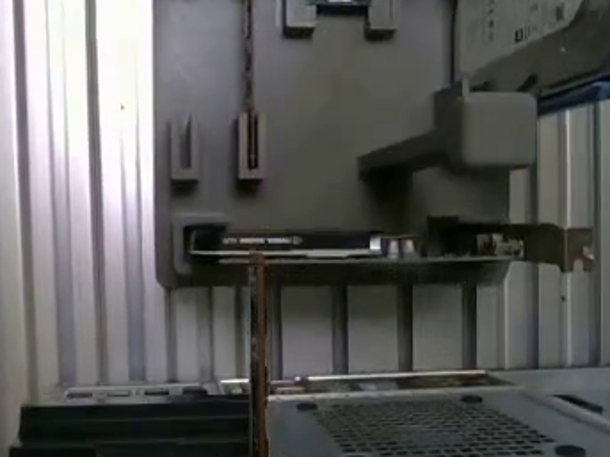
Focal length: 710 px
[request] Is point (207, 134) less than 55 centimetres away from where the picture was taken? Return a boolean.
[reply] true
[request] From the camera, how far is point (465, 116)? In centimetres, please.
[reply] 28.4
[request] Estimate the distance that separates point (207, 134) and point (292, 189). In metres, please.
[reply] 0.057
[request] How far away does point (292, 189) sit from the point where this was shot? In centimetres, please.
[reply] 40.2
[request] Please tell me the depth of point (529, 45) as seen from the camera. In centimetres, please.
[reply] 35.0
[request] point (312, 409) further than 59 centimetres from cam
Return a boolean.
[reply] false
